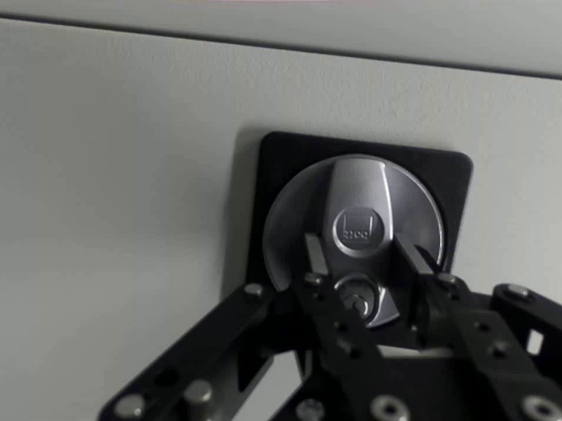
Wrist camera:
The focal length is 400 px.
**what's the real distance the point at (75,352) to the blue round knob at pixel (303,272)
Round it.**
I don't see the blue round knob anywhere in the frame.

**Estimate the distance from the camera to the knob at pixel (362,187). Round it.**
About 16 centimetres from the camera.

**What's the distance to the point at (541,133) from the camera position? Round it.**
I'd say 17 centimetres.

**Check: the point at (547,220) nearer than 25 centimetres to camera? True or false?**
True

